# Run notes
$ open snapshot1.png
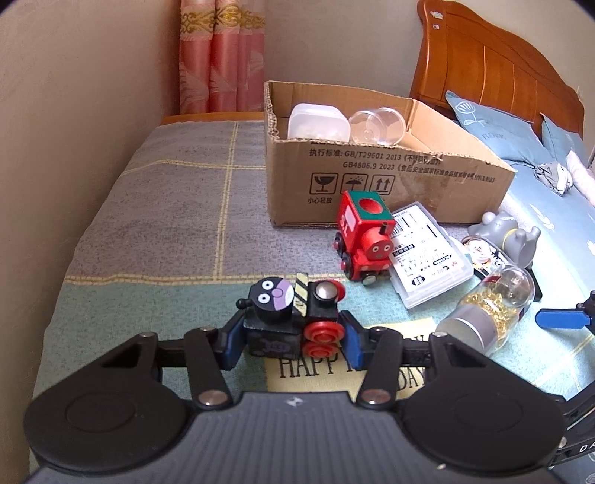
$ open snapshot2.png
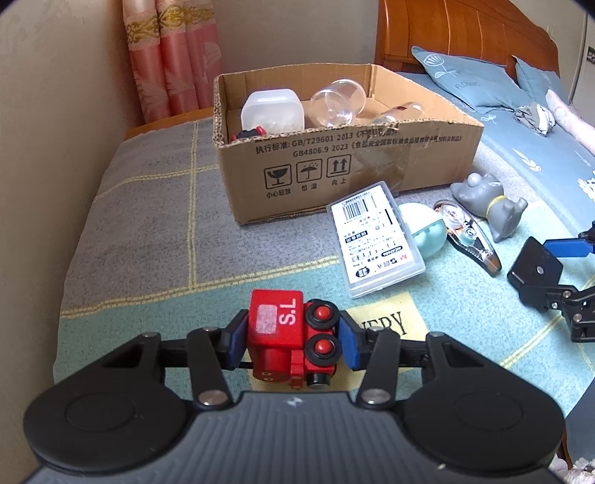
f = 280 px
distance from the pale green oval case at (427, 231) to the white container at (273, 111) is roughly 0.187m
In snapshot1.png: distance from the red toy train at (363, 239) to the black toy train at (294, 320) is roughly 0.081m
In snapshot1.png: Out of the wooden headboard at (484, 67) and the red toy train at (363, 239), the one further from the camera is the wooden headboard.
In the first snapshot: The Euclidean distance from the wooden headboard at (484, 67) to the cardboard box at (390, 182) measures 1.376m.
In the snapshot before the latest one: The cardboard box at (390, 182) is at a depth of 0.207m.
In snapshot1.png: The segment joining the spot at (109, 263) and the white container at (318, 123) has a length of 0.234m.
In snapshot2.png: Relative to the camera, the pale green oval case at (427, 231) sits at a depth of 0.196m.
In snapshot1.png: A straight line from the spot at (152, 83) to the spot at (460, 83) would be 1.257m long.
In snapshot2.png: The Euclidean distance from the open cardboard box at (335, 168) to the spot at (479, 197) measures 0.141m.
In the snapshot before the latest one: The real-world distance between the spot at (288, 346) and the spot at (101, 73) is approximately 0.348m.
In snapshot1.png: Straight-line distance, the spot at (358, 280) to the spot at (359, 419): 0.149m.
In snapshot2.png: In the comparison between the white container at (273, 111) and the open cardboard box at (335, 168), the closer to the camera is the open cardboard box.
